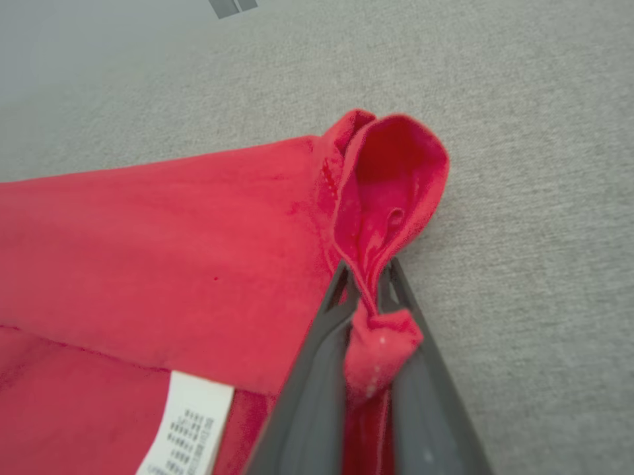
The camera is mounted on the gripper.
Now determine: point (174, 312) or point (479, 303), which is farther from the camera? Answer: Point (174, 312)
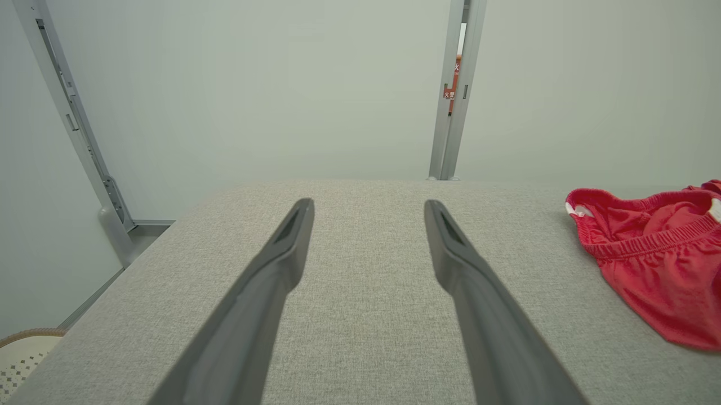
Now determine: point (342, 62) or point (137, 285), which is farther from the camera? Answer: Point (342, 62)
